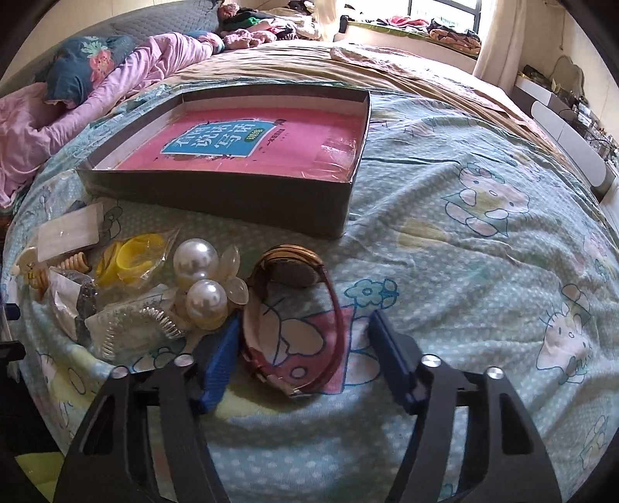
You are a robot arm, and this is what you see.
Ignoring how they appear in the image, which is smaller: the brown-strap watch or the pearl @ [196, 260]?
the pearl

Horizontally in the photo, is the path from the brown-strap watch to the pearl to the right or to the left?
left

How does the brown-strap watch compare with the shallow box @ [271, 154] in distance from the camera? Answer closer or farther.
closer

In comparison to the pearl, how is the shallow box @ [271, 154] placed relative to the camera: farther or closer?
farther

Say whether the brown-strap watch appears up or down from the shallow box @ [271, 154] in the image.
down

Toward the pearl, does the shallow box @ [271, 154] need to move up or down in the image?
down

